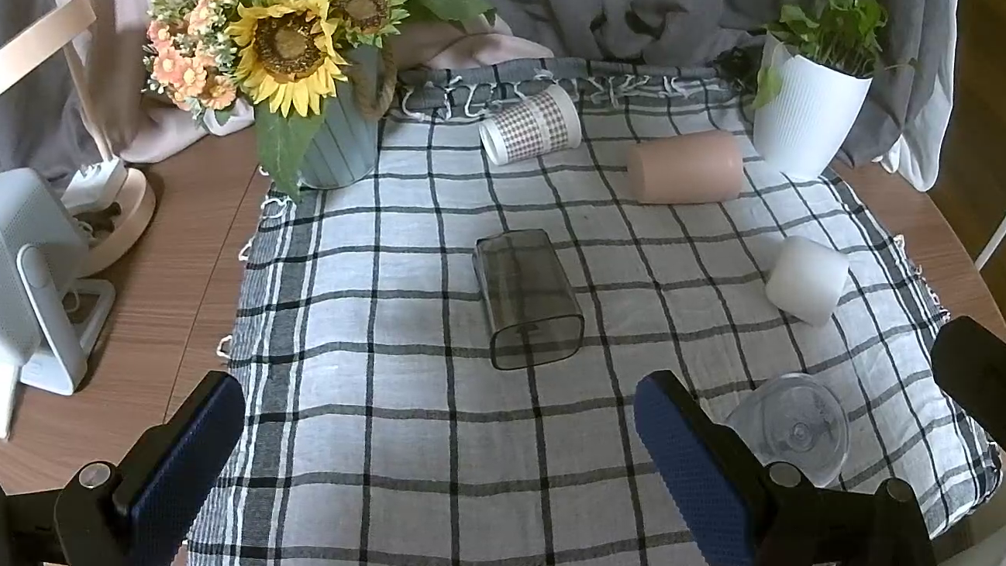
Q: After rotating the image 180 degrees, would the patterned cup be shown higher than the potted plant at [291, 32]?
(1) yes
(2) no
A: (1) yes
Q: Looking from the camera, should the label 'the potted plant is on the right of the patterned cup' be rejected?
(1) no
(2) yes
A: (2) yes
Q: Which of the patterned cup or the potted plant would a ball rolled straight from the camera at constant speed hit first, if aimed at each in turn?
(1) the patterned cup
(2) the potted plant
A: (2) the potted plant
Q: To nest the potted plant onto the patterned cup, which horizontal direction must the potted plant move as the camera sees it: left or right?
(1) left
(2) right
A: (2) right
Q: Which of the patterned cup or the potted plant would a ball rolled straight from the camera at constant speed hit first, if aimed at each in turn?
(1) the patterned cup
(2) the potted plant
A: (2) the potted plant
